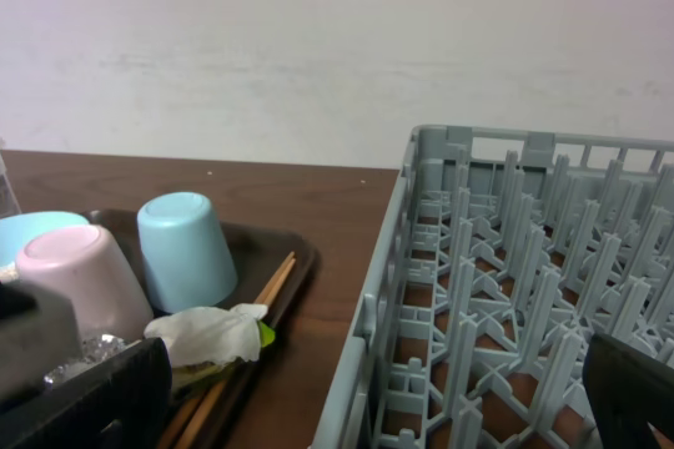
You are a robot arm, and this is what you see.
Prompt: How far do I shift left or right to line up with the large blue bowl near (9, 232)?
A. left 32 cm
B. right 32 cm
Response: A

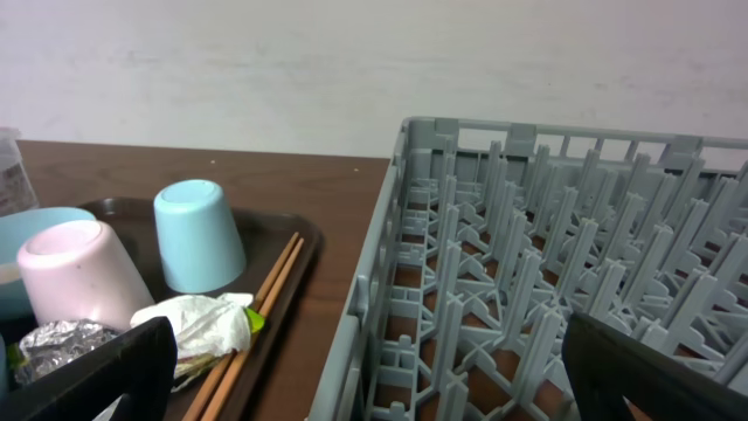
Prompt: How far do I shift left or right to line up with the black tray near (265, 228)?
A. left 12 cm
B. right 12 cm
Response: A

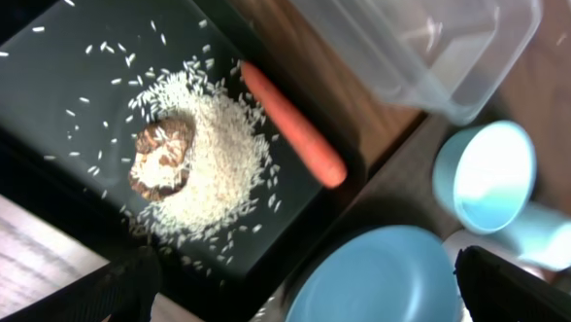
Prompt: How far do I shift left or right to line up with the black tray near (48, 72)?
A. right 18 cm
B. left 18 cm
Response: B

